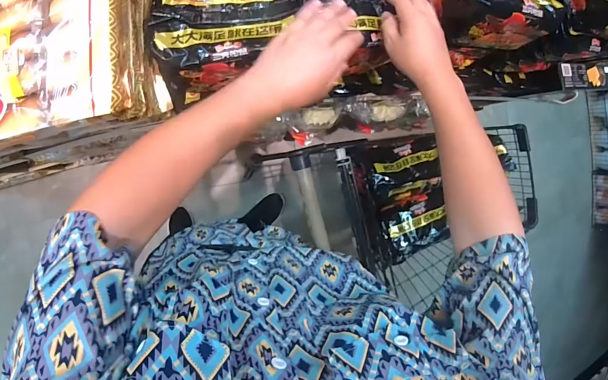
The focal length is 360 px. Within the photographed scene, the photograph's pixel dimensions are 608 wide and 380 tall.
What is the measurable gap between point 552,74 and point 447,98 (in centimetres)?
55.4

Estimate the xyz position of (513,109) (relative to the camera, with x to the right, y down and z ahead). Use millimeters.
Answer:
(1197, -474, 1771)

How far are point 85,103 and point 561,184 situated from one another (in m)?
2.573

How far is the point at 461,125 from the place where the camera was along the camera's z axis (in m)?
0.394

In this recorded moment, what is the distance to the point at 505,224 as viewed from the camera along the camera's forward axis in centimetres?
36.2

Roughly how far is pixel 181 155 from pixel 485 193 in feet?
1.071

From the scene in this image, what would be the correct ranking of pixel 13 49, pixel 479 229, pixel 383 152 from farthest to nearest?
1. pixel 383 152
2. pixel 479 229
3. pixel 13 49

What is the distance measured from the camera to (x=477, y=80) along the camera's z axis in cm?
69.4

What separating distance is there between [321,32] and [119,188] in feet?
0.893

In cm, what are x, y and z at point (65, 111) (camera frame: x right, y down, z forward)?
(-22.6, -7.8, 28.2)

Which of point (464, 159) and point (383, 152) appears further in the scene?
point (383, 152)

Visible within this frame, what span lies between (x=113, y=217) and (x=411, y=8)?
416 mm

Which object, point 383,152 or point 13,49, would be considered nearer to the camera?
point 13,49

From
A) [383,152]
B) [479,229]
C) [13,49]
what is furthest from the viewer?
[383,152]

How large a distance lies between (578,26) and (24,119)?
29.90 inches

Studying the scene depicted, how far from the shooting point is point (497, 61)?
0.634 m

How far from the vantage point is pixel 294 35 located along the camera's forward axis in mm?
383

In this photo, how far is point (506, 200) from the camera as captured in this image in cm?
37.0

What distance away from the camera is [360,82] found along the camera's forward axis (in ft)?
1.972

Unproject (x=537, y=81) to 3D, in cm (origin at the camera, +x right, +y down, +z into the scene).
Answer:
(56.8, -27.3, 71.3)

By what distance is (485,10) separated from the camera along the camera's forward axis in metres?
0.397

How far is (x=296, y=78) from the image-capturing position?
365mm
